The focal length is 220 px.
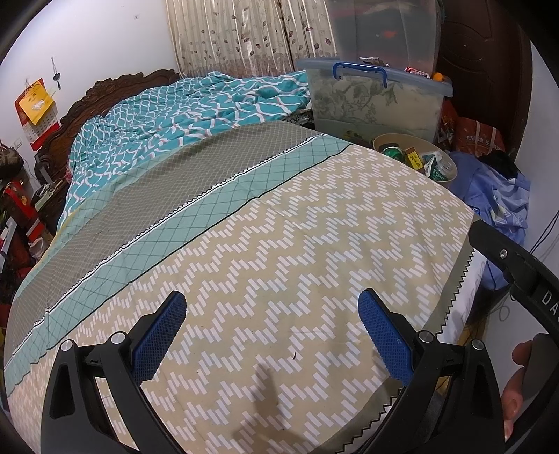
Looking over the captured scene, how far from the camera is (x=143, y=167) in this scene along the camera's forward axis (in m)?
0.476

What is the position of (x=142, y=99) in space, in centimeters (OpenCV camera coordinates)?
(-122.4, -126.0, 141.5)

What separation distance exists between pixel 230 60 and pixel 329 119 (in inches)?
54.02

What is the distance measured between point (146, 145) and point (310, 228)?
827 mm

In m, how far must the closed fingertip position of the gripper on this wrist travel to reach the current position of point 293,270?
0.096

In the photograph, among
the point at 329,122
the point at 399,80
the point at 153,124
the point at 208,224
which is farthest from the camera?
the point at 153,124

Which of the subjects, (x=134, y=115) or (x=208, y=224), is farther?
(x=134, y=115)

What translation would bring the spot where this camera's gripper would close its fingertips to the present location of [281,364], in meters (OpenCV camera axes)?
(0.007, 0.077, 0.031)

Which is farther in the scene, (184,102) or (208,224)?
(184,102)

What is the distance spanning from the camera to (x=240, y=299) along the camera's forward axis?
0.210 meters

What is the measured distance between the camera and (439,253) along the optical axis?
0.206m

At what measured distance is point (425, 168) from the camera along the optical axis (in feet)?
1.224

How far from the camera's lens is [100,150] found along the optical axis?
3.165ft

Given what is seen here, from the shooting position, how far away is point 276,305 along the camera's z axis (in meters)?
0.201

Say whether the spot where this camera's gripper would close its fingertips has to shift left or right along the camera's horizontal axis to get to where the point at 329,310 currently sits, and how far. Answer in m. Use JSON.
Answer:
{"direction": "right", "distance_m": 0.053}

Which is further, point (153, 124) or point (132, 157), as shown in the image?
point (153, 124)

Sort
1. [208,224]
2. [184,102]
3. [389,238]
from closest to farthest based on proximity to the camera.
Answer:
[389,238], [208,224], [184,102]

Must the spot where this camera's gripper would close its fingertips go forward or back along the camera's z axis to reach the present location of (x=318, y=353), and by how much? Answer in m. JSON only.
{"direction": "forward", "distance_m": 0.032}

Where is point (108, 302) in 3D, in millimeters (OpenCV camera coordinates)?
(-228, 94, 220)

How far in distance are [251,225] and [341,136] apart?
51.1 cm

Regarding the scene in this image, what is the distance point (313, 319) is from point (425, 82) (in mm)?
554

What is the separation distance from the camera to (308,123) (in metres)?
0.678

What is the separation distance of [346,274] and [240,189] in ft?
0.711

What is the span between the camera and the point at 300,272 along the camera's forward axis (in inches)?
8.70

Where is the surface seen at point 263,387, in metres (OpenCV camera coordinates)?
(-0.009, 0.129, 0.149)

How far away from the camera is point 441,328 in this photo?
147 millimetres

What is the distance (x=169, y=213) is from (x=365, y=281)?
1.023ft
